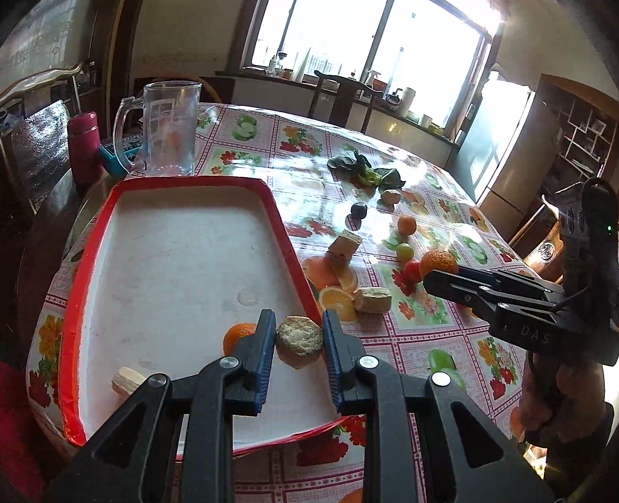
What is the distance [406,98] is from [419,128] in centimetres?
25.1

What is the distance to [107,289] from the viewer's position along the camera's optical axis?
164 millimetres

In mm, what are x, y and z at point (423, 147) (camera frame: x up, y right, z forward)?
(828, 917, 1645)

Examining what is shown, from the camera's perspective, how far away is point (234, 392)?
2.66 inches

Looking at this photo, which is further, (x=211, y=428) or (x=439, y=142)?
(x=439, y=142)

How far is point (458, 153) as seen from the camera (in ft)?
5.218

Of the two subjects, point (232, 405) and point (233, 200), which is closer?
point (232, 405)

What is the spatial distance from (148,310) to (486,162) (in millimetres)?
1891

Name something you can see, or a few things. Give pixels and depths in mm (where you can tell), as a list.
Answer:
- pale chunk [127,380]: 106 mm
- red-rimmed white tray [94,248]: 167 mm
- red flask [83,148]
- brown biscuit-like chunk [299,342]: 111 mm
- glass mug [169,130]

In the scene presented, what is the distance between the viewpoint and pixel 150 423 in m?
0.044

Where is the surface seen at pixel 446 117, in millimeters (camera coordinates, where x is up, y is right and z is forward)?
(1115, 1154, 1547)

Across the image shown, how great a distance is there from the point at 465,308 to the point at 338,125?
1439mm

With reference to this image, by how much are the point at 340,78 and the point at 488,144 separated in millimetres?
1127

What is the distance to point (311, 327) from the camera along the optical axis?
0.119 meters

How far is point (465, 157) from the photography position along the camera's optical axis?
1506 mm

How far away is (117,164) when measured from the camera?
0.897ft

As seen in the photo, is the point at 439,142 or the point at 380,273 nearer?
the point at 380,273

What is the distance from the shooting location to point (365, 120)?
1398 mm
